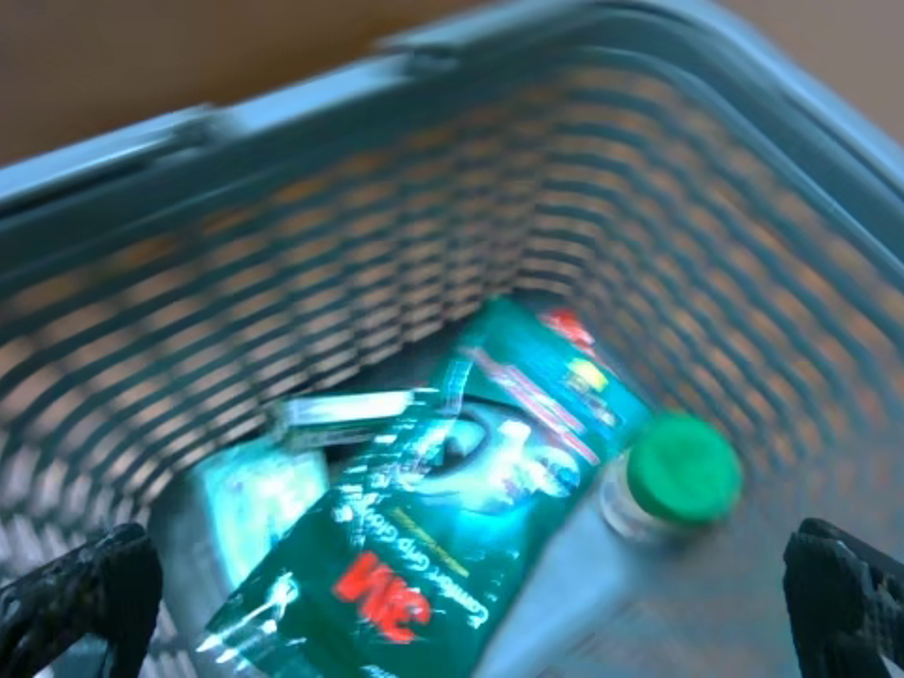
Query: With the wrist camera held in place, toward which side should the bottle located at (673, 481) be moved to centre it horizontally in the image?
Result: left
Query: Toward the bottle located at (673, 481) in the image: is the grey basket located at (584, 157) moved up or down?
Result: down
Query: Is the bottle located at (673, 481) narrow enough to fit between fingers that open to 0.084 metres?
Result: yes
